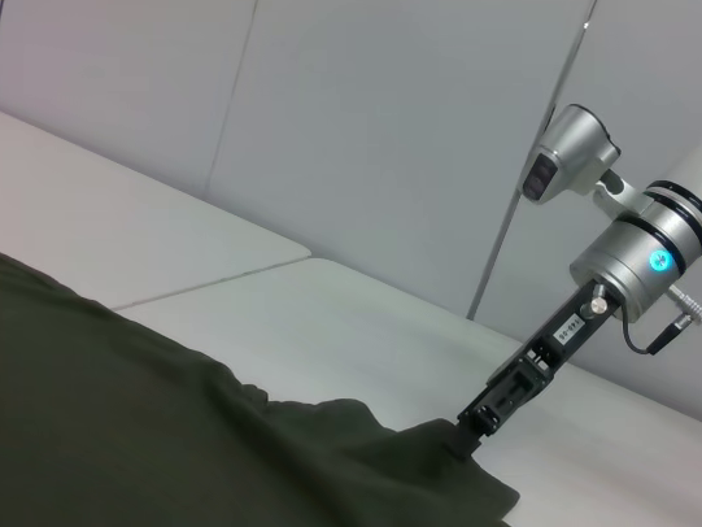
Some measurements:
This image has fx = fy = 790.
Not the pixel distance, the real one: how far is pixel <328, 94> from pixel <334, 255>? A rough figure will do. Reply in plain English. The real-world distance between pixel <328, 94> and pixel <334, 255> is approximately 7 inches.
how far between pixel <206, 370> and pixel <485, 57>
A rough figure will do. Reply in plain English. The distance separating pixel <206, 370> and pixel <485, 57> is roughly 19 inches.
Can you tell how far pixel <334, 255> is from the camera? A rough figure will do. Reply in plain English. The camera is separated from pixel <334, 255> by 37 inches.
